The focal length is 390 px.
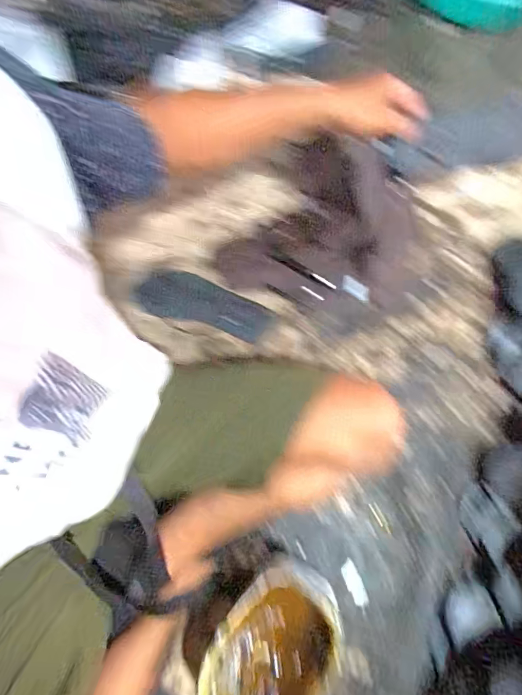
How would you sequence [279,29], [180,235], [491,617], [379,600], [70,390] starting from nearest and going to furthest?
[70,390]
[491,617]
[379,600]
[180,235]
[279,29]

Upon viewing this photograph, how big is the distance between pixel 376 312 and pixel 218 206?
0.364m

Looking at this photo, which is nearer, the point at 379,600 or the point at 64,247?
the point at 64,247

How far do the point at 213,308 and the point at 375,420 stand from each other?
353 millimetres

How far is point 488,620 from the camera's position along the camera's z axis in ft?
1.590

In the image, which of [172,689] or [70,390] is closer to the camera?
[70,390]

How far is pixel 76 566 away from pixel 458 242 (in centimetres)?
74.3

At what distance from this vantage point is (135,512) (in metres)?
0.484

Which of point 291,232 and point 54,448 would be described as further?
point 291,232

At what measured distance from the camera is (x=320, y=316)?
653mm

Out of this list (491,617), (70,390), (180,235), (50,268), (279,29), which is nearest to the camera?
(50,268)

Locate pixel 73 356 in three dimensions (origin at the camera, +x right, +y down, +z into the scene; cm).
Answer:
(-12.9, 0.7, 26.6)

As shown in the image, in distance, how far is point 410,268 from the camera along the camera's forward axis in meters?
0.659

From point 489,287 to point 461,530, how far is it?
0.386 m

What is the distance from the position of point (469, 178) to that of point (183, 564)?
2.504ft

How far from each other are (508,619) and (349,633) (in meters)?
0.205

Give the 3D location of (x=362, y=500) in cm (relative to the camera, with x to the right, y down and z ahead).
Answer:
(15.4, 23.0, 58.4)

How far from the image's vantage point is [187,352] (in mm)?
672

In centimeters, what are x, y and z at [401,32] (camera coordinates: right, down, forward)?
(30.7, -68.9, 84.8)

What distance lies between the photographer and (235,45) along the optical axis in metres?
0.873

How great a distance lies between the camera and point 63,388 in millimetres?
258

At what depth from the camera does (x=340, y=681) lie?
1.742ft

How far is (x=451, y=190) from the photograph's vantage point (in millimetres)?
699
